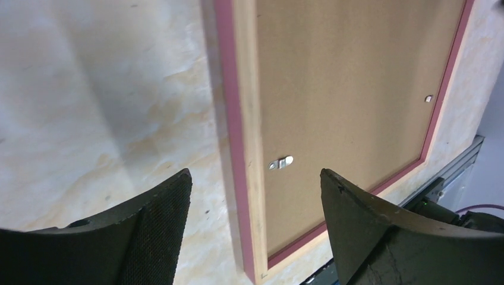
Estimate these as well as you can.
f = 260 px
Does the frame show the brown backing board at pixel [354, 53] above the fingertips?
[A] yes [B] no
A
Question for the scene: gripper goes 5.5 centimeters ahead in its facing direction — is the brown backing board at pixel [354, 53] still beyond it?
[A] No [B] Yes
B
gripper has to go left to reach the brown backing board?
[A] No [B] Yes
A
